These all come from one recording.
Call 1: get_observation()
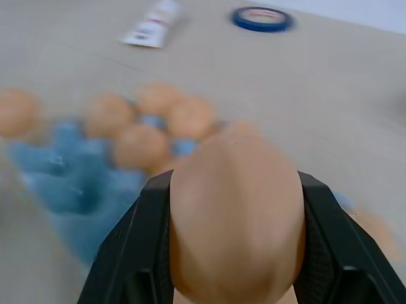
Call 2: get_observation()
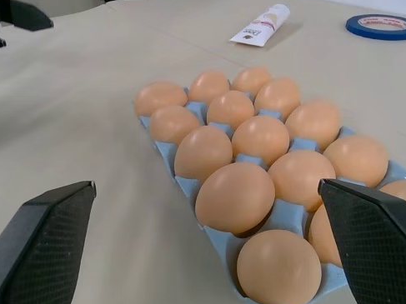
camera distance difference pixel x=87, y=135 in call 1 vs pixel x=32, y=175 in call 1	4.6cm
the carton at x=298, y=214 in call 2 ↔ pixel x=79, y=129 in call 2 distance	23.8cm
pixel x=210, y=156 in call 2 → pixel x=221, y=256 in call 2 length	7.9cm
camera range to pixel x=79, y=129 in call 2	33.4cm
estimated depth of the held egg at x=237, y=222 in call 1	6.3cm
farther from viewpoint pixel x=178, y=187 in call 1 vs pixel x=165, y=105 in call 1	pixel x=165, y=105 in call 1
